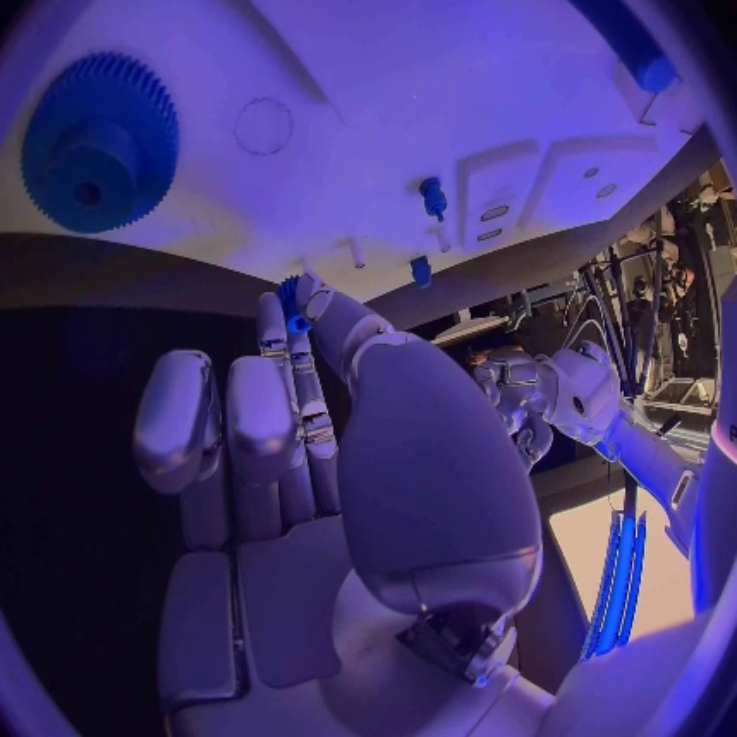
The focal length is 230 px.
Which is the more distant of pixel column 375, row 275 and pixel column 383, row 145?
pixel column 375, row 275

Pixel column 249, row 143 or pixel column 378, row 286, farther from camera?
pixel column 378, row 286

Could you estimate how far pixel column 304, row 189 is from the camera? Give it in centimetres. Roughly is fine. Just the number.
11

